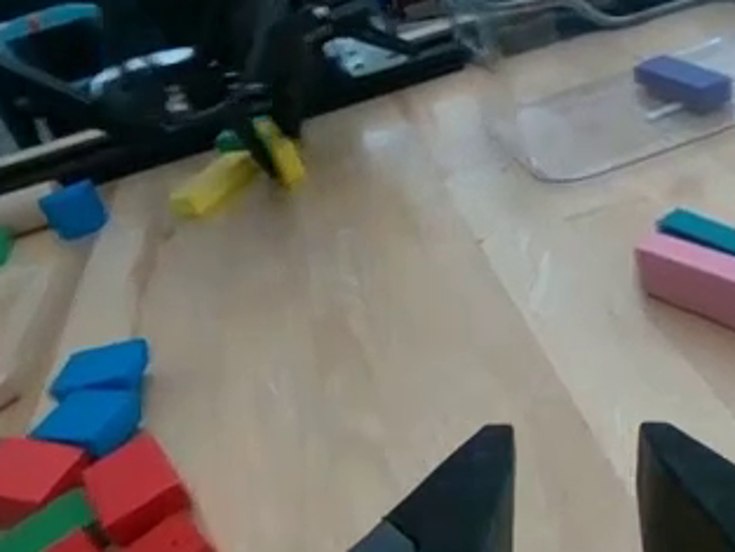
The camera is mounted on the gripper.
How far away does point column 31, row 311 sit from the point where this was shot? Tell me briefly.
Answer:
Depth: 503 millimetres.
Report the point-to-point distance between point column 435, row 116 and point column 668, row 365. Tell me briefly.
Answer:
I get 355 millimetres.
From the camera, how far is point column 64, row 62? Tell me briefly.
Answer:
Around 2370 millimetres.
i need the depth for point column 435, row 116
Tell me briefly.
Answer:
Somewhere near 591 millimetres.
